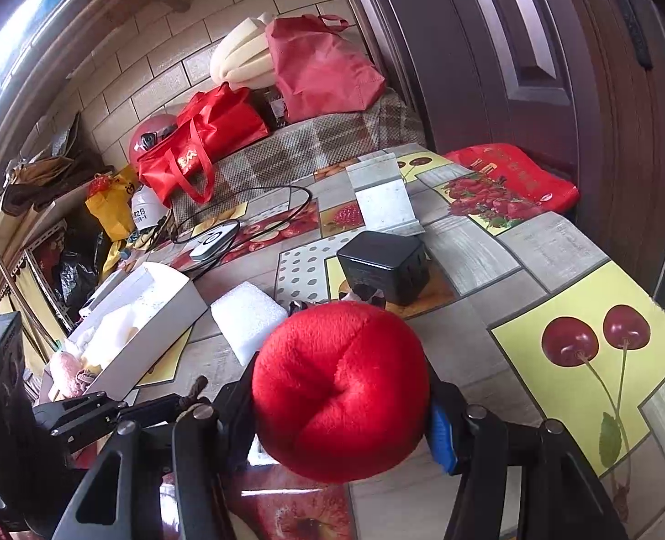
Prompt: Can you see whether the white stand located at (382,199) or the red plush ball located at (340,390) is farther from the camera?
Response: the white stand

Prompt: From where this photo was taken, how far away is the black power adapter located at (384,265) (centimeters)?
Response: 19 centimeters

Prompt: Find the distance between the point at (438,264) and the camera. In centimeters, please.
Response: 23 centimeters

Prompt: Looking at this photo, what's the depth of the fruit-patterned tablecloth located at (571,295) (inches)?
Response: 5 inches

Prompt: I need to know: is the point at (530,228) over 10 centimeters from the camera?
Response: yes

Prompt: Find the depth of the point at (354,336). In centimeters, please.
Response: 8 centimeters

